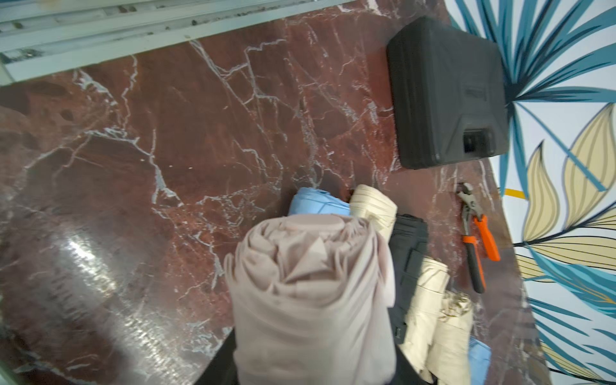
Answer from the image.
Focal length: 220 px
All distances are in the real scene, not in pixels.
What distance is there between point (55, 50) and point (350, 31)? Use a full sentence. Point (55, 50) and point (350, 31) sit about 0.309 m from each other.
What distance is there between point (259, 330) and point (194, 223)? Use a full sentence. Point (259, 330) and point (194, 223) sit about 0.169 m from each other.
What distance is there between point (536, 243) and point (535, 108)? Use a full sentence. Point (536, 243) and point (535, 108) sit about 0.318 m from each other.
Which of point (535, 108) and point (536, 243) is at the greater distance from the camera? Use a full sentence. Between point (535, 108) and point (536, 243), the more distant from the lens is point (536, 243).
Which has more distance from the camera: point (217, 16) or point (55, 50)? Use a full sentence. As for point (55, 50) and point (217, 16), the farther away is point (217, 16).
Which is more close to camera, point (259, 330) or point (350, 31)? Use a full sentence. Weighing point (259, 330) against point (350, 31) for camera distance, the nearer is point (259, 330).
